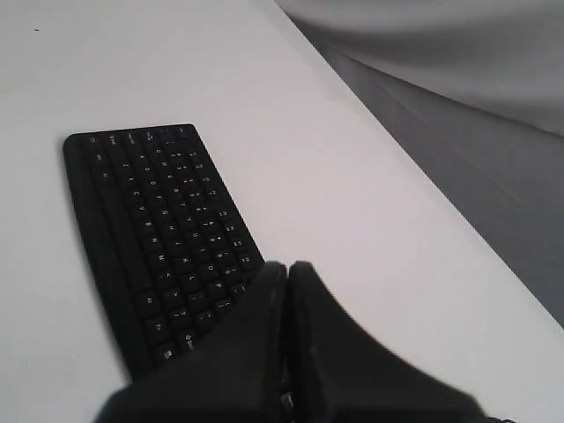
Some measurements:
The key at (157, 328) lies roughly 0.25 m from the fingertips.
